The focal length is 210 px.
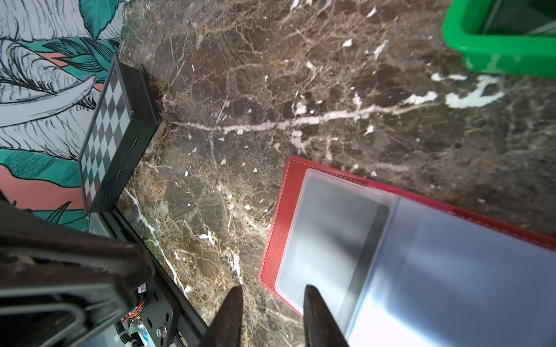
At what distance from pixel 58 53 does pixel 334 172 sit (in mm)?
554

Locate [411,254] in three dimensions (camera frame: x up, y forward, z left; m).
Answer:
(-0.041, 0.112, -0.071)

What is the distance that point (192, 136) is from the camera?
0.249 m

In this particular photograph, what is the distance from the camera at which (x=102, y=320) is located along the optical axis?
0.212 ft

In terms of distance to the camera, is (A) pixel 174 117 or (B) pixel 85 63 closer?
(A) pixel 174 117

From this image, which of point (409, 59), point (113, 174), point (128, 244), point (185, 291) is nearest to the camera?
point (128, 244)

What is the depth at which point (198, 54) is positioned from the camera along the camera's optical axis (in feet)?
0.821

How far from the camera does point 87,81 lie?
423 mm

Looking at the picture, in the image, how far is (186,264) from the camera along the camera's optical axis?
0.246 m

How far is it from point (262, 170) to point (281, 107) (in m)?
0.054

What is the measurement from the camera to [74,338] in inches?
2.52

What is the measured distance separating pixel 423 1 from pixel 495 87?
6.0cm

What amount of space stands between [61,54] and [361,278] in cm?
59.6

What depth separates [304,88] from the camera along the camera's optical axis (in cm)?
16.5

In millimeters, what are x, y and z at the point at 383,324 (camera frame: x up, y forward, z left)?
(-81, 118, -60)

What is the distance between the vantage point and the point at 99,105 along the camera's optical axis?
1.140 ft

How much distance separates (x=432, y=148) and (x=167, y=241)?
0.300 metres

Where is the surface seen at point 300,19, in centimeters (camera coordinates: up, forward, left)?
(11.6, 17.0, -1.8)

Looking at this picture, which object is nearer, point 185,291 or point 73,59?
point 185,291

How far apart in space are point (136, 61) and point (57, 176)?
0.989 ft

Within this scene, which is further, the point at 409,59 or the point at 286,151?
the point at 286,151

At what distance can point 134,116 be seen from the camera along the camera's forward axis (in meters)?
0.272

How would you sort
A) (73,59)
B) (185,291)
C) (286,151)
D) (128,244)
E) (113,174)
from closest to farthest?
(128,244) < (286,151) < (185,291) < (113,174) < (73,59)
